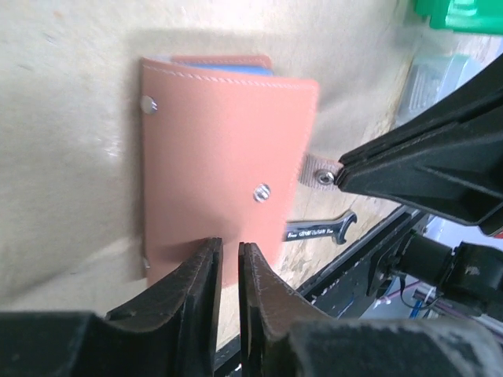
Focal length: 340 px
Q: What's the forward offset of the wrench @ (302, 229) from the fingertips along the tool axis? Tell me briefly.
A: For the fingertips to be even with the wrench @ (302, 229), the arm must advance 7.3cm.
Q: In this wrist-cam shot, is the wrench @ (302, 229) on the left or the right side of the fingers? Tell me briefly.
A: To bring the tool in line with the wrench @ (302, 229), nudge it right.
